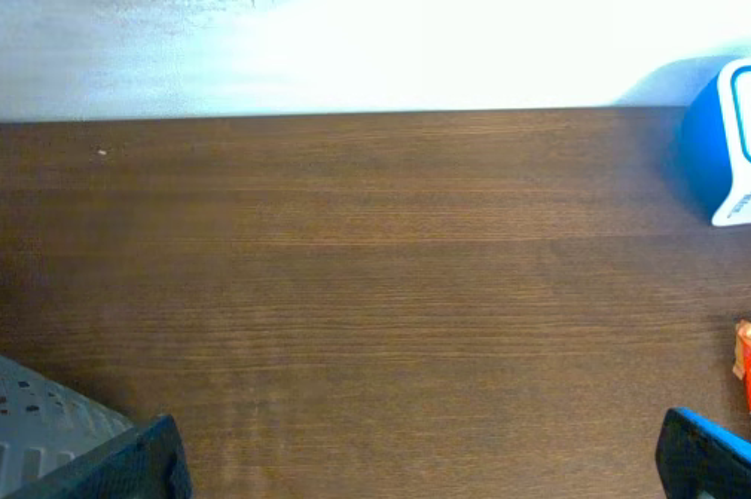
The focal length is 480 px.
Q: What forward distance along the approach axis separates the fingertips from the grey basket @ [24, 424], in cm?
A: Roughly 9.3 cm.
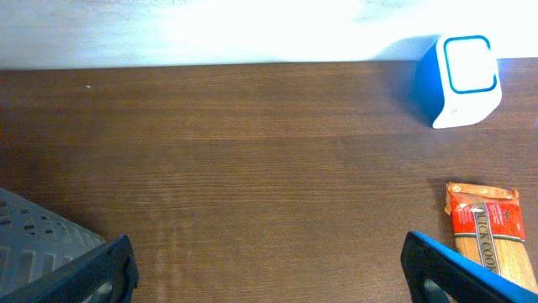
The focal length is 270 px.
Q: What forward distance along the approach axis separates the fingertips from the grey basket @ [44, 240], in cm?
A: Roughly 9.3 cm.
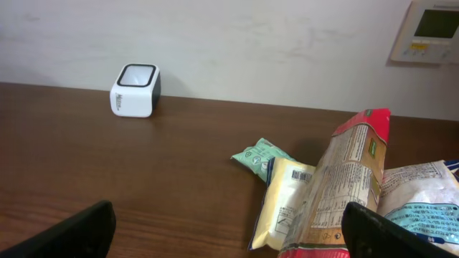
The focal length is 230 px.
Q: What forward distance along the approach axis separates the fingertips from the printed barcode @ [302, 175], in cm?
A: Roughly 17.9 cm.
